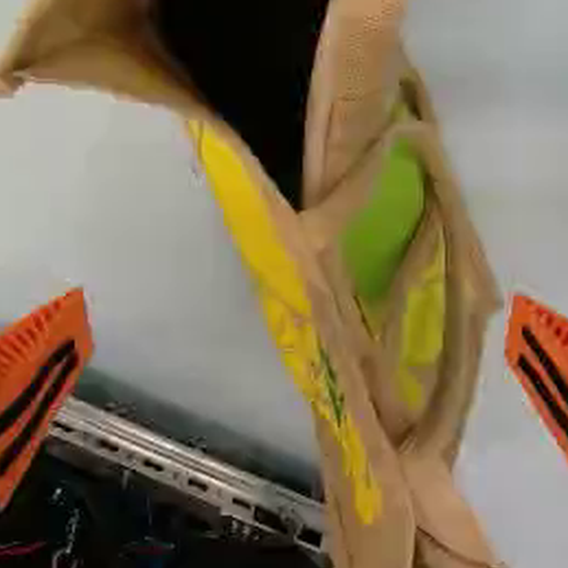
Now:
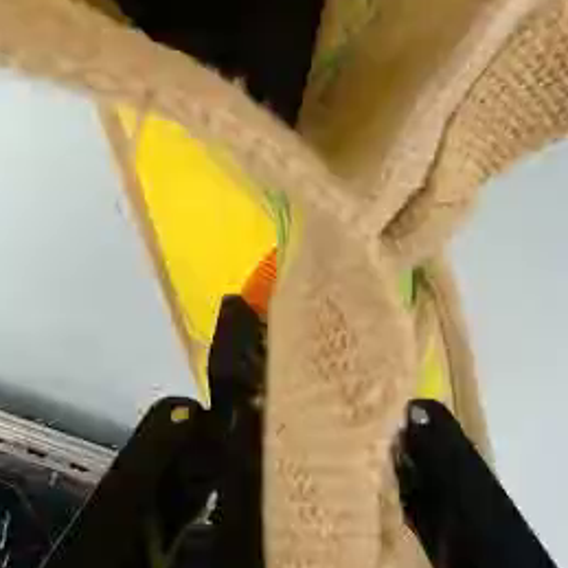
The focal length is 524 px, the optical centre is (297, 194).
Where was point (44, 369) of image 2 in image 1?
[118, 350]
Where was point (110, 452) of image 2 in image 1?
[188, 454]
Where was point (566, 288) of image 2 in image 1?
out of view
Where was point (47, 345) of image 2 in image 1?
[120, 323]
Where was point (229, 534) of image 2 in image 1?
on the gripper
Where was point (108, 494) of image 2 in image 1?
on the gripper
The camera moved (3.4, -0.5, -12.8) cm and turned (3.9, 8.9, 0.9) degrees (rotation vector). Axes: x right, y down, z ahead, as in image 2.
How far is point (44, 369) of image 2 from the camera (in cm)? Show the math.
In image 1: (118, 350)
Lens distortion: small
Corrected for the turn = (118, 350) rotated by (-3.9, -8.9, -0.9) degrees = (18, 406)
Parallax in y = 406 - 369 = 37 px
Pixels from centre = 406 - 194 = 212 px
Depth = (focal length * move down - pixels from centre * move ahead) / parallax = (524 * (-0.5) - 212 * (-12.8)) / 37 = (-262 - (-2713.6)) / 37 = 2451.6 / 37 = 66.3 cm
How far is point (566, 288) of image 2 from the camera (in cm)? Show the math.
In image 1: out of view, so can't triangulate
Estimated depth: about 72.3 cm
